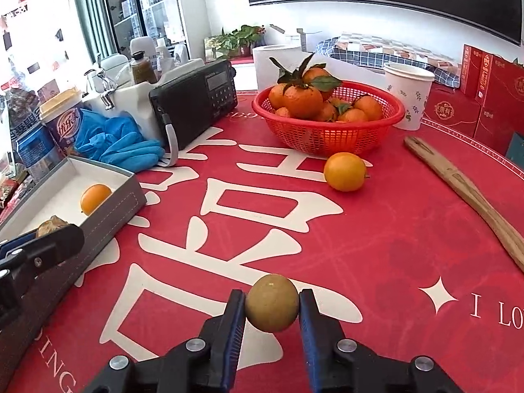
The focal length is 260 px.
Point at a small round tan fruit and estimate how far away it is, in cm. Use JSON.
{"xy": [272, 312], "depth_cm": 10.7}
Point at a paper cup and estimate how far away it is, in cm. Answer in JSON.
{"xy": [410, 88], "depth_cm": 24.5}
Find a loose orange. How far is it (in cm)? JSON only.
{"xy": [345, 172], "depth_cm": 19.3}
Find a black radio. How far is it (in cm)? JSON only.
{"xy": [196, 100], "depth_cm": 29.1}
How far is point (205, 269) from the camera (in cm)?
17.3
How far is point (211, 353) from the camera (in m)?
0.077
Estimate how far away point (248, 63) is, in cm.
141.3
